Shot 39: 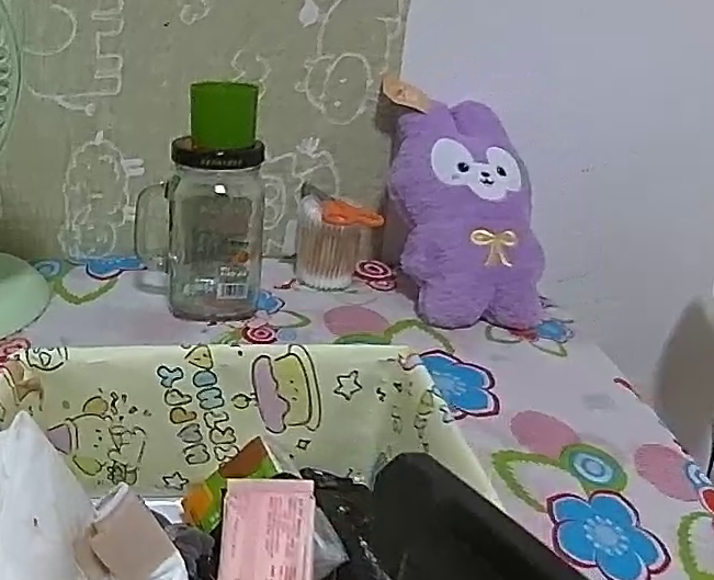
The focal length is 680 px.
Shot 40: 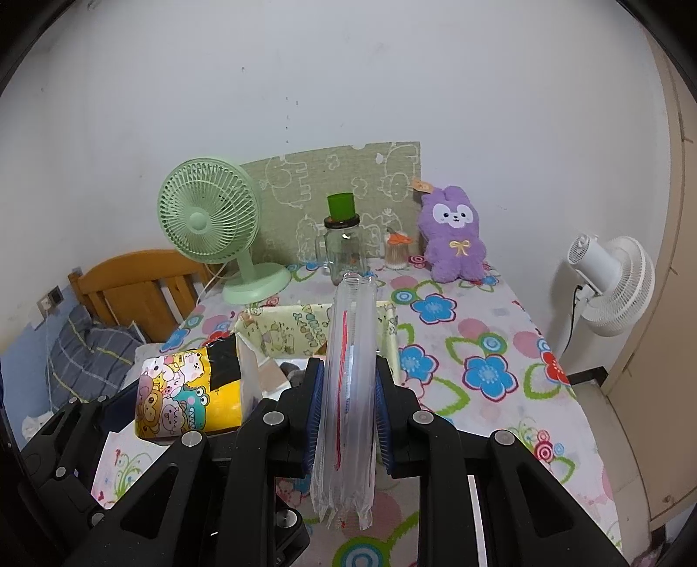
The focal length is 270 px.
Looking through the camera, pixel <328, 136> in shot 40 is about 52.6 centimetres away.
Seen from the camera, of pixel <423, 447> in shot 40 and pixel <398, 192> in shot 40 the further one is pixel <398, 192> in shot 40.
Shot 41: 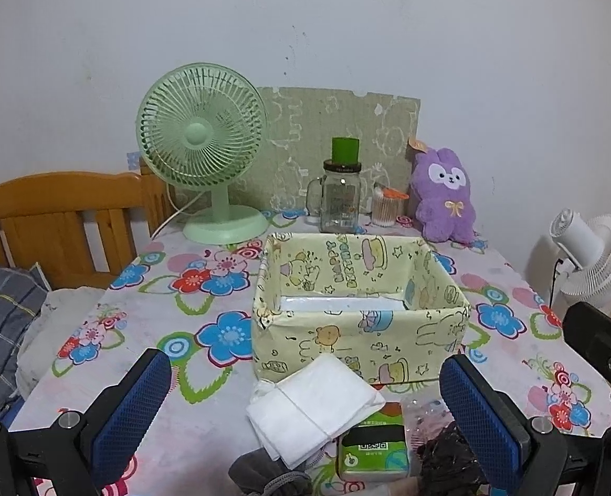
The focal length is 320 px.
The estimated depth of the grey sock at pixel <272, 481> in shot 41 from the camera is 17.5 centimetres.
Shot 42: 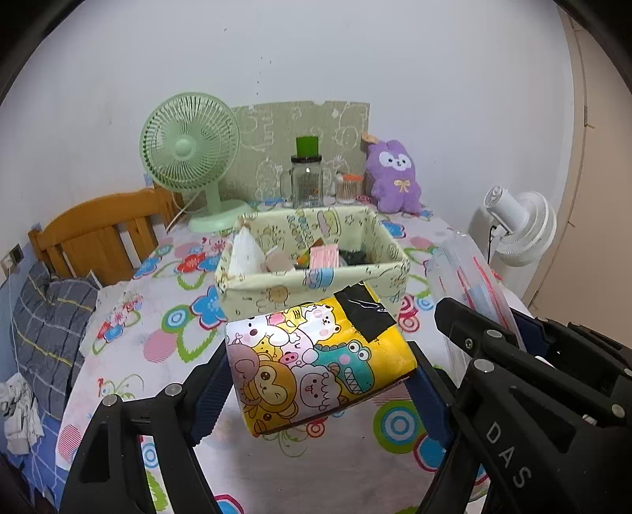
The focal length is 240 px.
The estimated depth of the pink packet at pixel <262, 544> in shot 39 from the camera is 25.2 centimetres.
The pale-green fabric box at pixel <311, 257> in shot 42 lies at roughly 31.0 centimetres from the camera.
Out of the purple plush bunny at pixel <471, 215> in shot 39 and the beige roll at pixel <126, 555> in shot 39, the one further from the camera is the purple plush bunny.
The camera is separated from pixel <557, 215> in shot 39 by 74.7 centimetres.
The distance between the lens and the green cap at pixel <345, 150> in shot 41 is 56.5 centimetres.
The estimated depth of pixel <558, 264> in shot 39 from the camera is 77.4 centimetres.
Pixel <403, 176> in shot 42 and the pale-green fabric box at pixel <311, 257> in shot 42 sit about 39.6 centimetres from each other.
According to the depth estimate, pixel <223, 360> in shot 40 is 11.9 centimetres from the camera.
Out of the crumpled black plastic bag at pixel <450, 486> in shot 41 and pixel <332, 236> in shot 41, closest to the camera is the crumpled black plastic bag at pixel <450, 486> in shot 41.
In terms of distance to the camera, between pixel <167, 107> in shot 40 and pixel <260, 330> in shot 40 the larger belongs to pixel <167, 107> in shot 40.
